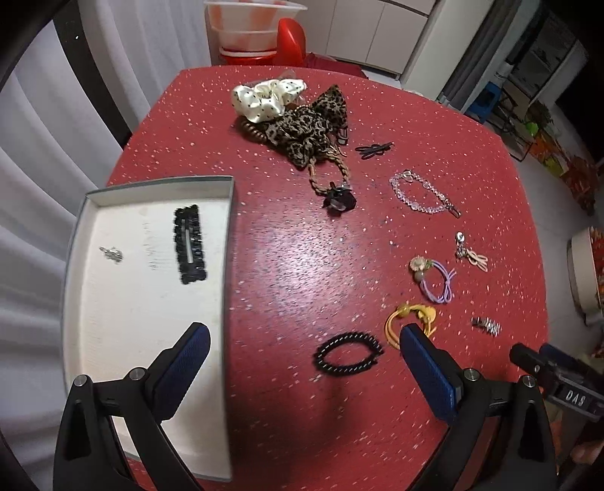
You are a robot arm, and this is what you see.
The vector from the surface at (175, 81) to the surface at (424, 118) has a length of 0.477 m.
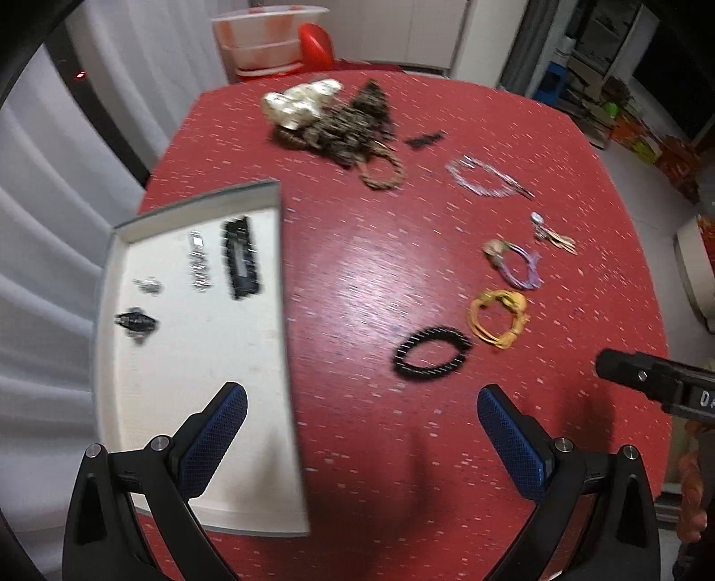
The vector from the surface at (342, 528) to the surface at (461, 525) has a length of 0.101 m.
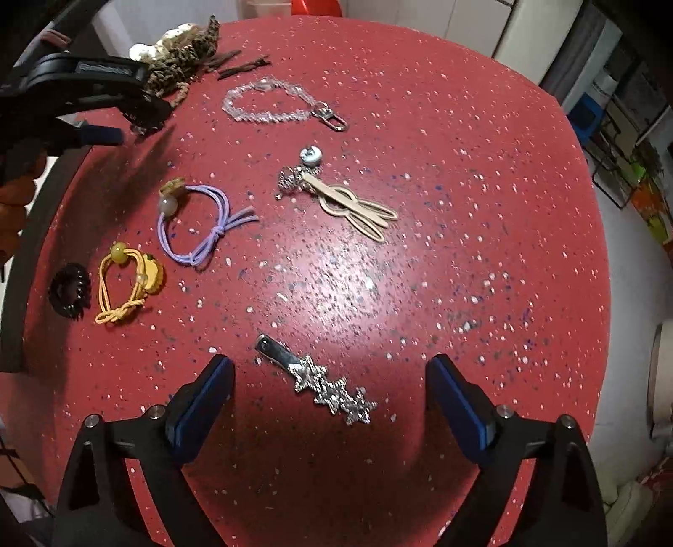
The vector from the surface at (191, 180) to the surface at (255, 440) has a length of 0.157 m.
